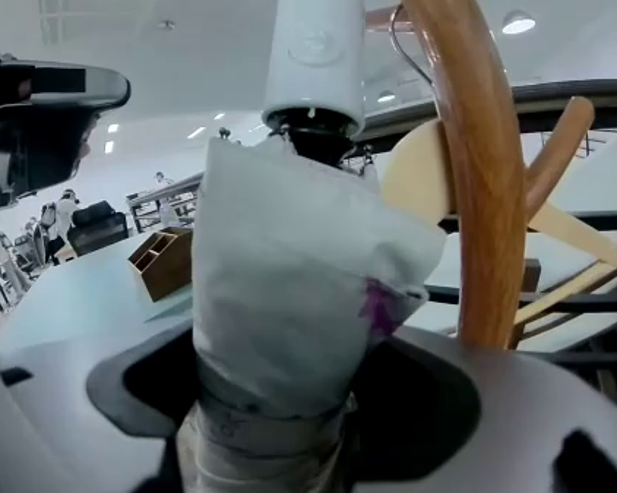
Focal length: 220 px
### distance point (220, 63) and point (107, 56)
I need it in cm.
185.9 cm.

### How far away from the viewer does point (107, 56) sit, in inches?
60.4 in.

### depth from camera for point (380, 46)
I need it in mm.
3678 mm.

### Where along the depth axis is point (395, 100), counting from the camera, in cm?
518.4 cm.

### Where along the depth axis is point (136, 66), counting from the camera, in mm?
1936 mm.

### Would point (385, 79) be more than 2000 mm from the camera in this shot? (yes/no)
Yes.

